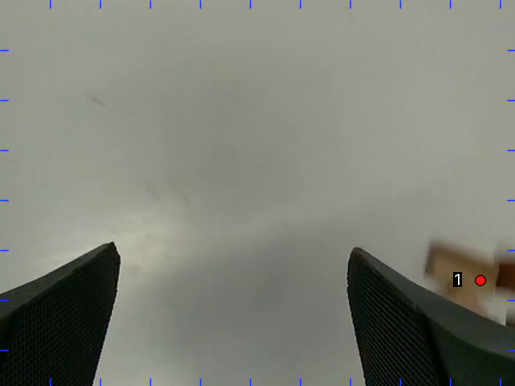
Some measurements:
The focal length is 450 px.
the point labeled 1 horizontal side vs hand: Right
